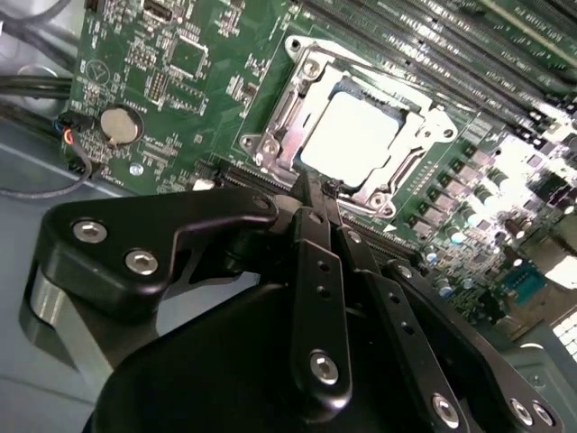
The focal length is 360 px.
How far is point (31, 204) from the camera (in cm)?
17.8
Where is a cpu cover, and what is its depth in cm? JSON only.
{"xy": [410, 149], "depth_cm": 19.5}
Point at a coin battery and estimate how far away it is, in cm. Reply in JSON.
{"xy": [120, 124], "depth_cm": 19.1}
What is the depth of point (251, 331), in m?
0.073
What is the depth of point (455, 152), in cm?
19.8
